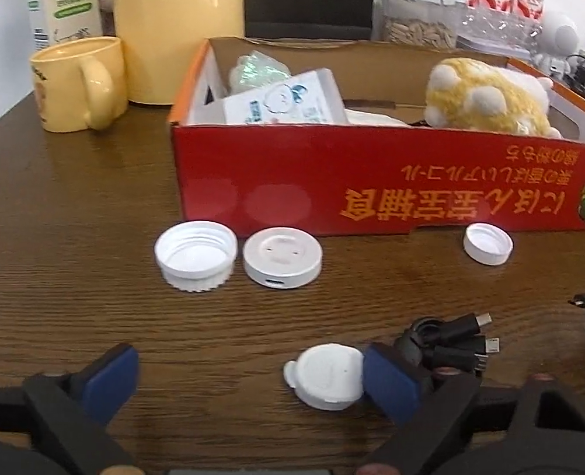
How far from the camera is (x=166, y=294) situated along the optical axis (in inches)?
8.23

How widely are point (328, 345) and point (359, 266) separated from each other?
0.225 ft

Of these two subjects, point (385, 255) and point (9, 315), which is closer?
point (9, 315)

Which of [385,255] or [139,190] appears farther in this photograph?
[139,190]

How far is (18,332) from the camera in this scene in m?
0.181

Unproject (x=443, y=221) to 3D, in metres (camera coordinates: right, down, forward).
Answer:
(0.090, -0.010, 0.250)

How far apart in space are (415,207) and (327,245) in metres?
0.055

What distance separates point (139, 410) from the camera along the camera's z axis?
15.6 centimetres

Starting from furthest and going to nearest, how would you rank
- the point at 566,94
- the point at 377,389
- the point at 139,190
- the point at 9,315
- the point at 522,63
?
the point at 522,63
the point at 566,94
the point at 139,190
the point at 9,315
the point at 377,389

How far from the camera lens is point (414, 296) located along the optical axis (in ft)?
0.703

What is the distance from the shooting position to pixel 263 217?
0.775 ft

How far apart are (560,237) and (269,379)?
0.222 m

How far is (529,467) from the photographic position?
57mm

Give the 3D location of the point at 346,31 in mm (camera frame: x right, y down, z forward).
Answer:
(74, -267, 521)

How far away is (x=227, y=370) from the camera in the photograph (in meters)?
0.175

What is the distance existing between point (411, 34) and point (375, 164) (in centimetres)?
38.7

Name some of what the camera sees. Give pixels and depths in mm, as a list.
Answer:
- yellow mug (80, 83): 345 mm
- smaller lid (488, 245): 235 mm
- upturned lid (195, 255): 210 mm
- white cap (328, 376): 160 mm
- flat disc (282, 258): 219 mm

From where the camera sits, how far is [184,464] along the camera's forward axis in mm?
139
